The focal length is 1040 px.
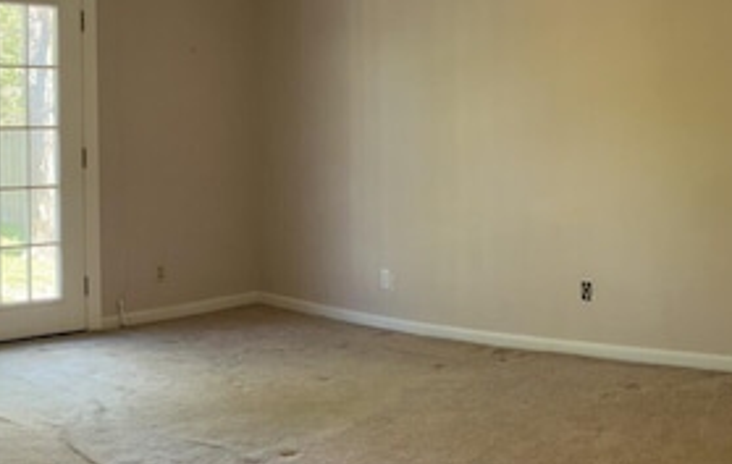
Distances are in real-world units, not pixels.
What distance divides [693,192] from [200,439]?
2.87m

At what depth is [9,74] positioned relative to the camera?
593 cm

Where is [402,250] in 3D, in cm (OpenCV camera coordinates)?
(22, 12, 650)

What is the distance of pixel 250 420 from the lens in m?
4.49

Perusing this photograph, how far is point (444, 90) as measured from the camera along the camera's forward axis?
6222 mm

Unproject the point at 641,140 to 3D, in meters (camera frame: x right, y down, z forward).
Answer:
(1.45, -0.48, 5.57)

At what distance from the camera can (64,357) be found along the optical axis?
18.5ft

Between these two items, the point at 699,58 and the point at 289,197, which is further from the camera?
the point at 289,197

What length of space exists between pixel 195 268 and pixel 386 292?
1352mm

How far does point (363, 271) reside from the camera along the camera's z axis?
6713 millimetres

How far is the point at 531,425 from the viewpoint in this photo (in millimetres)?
4473

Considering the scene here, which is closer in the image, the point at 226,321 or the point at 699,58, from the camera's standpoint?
the point at 699,58

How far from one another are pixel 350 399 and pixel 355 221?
205cm

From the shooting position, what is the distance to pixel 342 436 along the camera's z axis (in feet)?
14.1

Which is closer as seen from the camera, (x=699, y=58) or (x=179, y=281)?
(x=699, y=58)

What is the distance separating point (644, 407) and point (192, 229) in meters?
3.36

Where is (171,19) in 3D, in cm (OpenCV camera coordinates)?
(-128, -139, 675)

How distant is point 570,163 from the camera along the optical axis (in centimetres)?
579

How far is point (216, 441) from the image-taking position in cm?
417

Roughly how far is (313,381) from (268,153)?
2452mm

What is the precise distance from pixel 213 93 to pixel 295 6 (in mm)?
802
